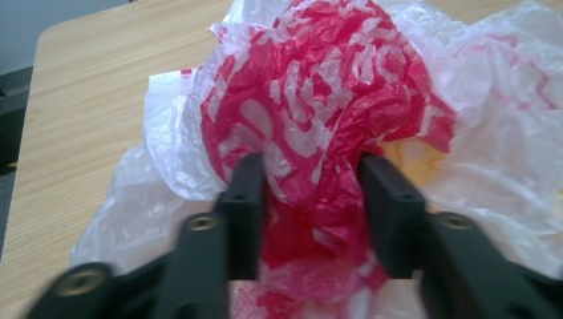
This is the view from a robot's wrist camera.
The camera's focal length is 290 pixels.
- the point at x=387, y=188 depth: 3.0 in
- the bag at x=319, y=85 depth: 3.6 in
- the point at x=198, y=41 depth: 11.3 in
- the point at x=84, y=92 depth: 10.2 in
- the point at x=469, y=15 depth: 10.6 in
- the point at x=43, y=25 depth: 44.3 in
